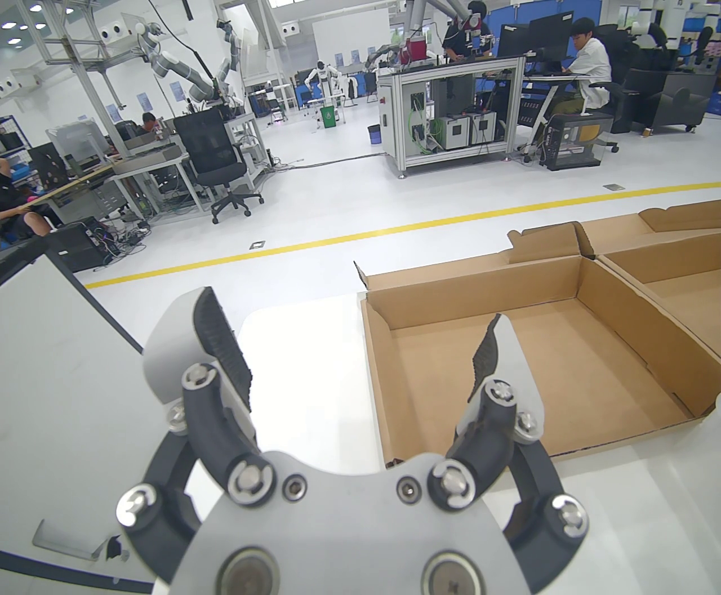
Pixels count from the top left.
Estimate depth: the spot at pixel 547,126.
It's roughly 97.3 in from the lens.
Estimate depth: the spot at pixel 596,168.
It's roughly 95.1 in from the lens.
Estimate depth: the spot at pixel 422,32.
It's roughly 99.8 in from the lens.
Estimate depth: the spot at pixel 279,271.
It's roughly 79.9 in from the lens.
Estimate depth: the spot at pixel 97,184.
It's roughly 120.3 in from the lens.
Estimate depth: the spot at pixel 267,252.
It's roughly 90.4 in from the lens.
